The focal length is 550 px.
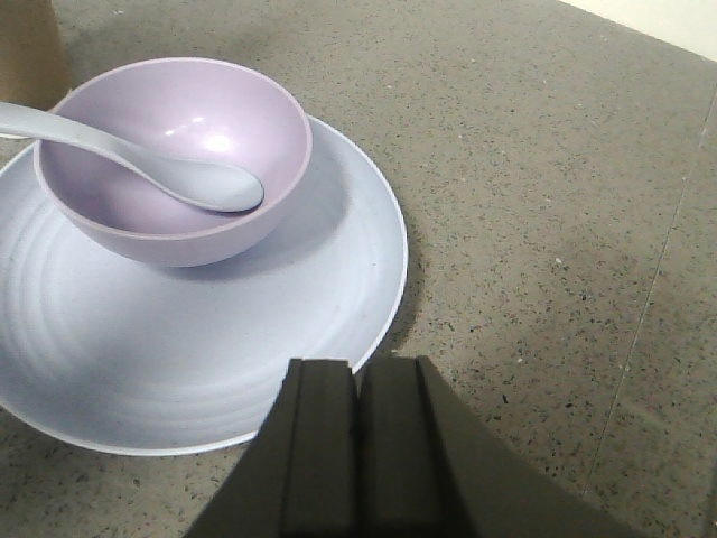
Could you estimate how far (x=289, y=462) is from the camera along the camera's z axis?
80mm

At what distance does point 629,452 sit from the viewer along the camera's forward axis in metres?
0.278

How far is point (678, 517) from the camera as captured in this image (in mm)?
262

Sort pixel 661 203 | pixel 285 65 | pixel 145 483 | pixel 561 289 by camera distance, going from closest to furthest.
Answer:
1. pixel 145 483
2. pixel 561 289
3. pixel 661 203
4. pixel 285 65

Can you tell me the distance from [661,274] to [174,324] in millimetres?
292

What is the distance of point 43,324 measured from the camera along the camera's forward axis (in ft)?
0.883

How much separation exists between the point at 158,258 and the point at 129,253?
0.014 meters

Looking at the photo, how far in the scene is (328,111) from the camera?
0.401 m

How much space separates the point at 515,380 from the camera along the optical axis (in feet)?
0.960

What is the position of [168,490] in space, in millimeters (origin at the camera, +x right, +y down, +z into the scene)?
(-81, 103, 241)

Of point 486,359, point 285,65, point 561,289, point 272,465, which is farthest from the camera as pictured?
point 285,65

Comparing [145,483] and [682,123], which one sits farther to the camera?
[682,123]

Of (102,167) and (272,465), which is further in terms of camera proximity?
(102,167)

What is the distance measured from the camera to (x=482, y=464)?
2.98 inches

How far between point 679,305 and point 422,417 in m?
0.304

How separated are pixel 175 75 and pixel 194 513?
0.764 feet

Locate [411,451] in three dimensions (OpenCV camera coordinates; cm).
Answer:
(0.8, 3.1, 8.6)

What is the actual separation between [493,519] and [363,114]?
1.190 ft

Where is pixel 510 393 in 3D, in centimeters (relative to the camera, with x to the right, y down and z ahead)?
(7.9, 7.4, 28.8)

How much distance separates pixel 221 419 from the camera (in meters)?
0.245

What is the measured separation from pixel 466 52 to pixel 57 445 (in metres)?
0.405

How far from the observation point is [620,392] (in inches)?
11.69
